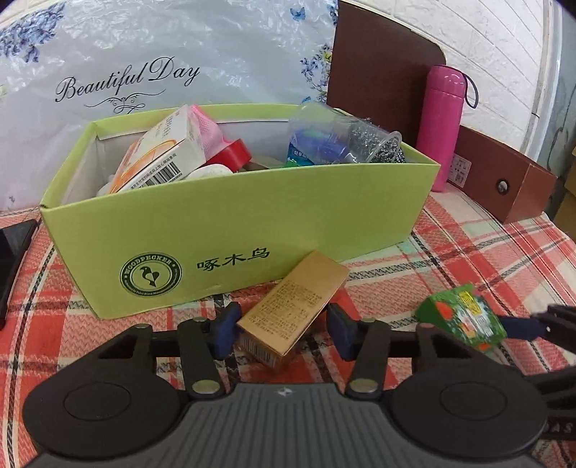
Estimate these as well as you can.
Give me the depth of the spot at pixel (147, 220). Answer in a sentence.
Along the camera's viewing axis, the spot at pixel (147, 220) is 11.3cm out.

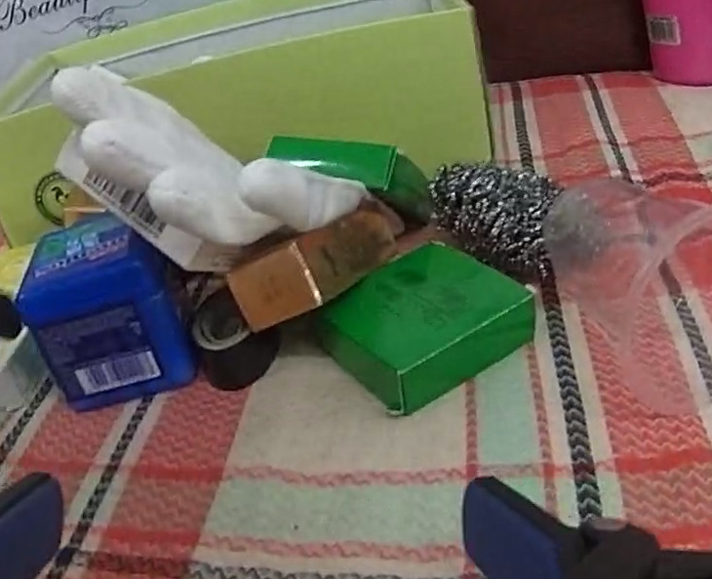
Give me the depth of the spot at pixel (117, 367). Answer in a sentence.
Along the camera's viewing axis, the spot at pixel (117, 367) is 25.6cm out.

